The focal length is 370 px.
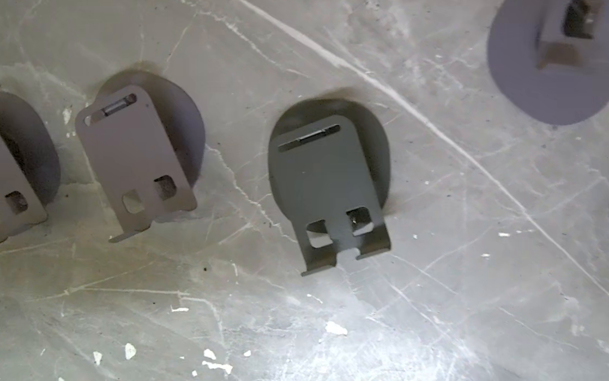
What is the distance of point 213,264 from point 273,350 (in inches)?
2.92

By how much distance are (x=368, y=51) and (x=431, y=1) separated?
0.150ft

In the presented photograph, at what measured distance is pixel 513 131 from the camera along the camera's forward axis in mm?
211

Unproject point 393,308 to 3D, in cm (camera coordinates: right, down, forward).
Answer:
(6.3, 7.7, 24.7)

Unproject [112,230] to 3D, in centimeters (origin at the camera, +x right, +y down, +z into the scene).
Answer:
(-13.7, 2.9, 30.3)

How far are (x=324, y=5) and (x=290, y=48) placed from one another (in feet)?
0.11

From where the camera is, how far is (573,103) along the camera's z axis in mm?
199

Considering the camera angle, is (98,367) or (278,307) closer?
(278,307)

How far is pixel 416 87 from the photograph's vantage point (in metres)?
0.23

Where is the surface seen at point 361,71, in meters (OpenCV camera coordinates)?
(0.038, -0.070, 0.235)

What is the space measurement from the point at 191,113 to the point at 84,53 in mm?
82

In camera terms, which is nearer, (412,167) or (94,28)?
(412,167)

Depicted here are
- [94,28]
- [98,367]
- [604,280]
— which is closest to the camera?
[604,280]

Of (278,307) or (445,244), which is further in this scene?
(278,307)

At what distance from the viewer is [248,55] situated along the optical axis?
0.26m

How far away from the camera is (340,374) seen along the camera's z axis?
265mm

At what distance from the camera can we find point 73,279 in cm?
31.8

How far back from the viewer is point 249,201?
0.880 ft

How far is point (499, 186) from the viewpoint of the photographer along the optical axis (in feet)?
0.71

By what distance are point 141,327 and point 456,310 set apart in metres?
0.24

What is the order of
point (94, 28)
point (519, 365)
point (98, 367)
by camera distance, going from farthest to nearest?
1. point (98, 367)
2. point (94, 28)
3. point (519, 365)

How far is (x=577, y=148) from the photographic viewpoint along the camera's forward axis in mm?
201

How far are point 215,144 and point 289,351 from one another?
0.15 meters
